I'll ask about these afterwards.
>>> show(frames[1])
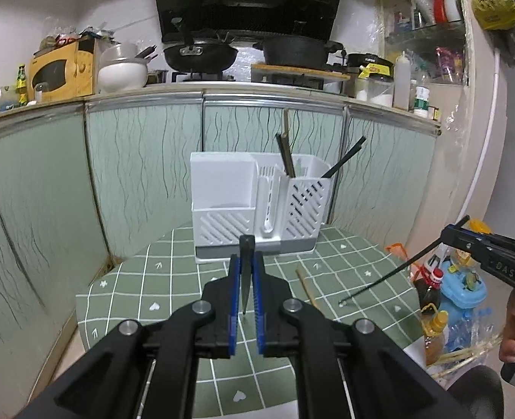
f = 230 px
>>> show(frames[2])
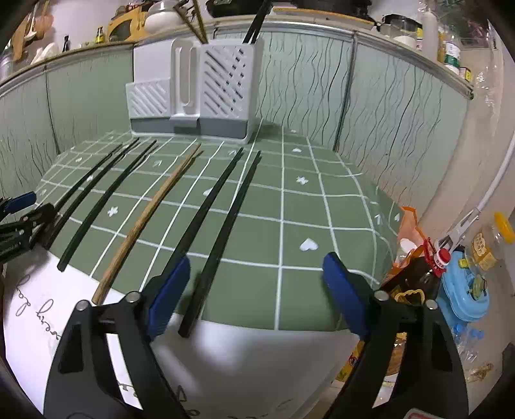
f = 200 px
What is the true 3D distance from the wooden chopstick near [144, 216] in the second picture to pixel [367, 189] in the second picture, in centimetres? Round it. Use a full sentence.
Going straight from the wooden chopstick near [144, 216] in the second picture to pixel [367, 189] in the second picture covers 25 cm.

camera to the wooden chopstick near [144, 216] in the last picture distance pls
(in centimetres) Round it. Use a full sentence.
Judging by eye, the wooden chopstick near [144, 216] in the last picture is 16 cm from the camera.

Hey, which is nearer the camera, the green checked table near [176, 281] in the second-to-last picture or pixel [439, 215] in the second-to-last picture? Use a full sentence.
Comparing the green checked table near [176, 281] in the second-to-last picture and pixel [439, 215] in the second-to-last picture, the smaller distance from the camera belongs to the green checked table near [176, 281] in the second-to-last picture.

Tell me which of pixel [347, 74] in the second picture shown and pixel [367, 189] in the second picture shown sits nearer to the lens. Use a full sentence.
Weighing pixel [347, 74] in the second picture shown against pixel [367, 189] in the second picture shown for camera distance, the nearer is pixel [367, 189] in the second picture shown.

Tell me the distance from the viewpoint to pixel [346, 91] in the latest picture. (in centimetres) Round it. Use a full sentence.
The camera is separated from pixel [346, 91] in the latest picture by 46 cm.

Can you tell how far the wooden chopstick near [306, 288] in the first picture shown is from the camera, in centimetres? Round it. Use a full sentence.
Looking through the camera, the wooden chopstick near [306, 288] in the first picture shown is about 37 cm away.

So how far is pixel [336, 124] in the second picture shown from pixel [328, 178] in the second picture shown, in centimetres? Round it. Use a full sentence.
The distance of pixel [336, 124] in the second picture shown from pixel [328, 178] in the second picture shown is about 39 cm.

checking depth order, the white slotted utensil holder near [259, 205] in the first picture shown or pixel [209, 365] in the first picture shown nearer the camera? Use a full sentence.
Measured from the camera, the closer of the white slotted utensil holder near [259, 205] in the first picture shown and pixel [209, 365] in the first picture shown is pixel [209, 365] in the first picture shown.

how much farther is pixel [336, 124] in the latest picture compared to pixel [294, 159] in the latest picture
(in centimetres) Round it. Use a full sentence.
Taking pixel [294, 159] in the latest picture as the reference, pixel [336, 124] in the latest picture is farther away by 25 cm.

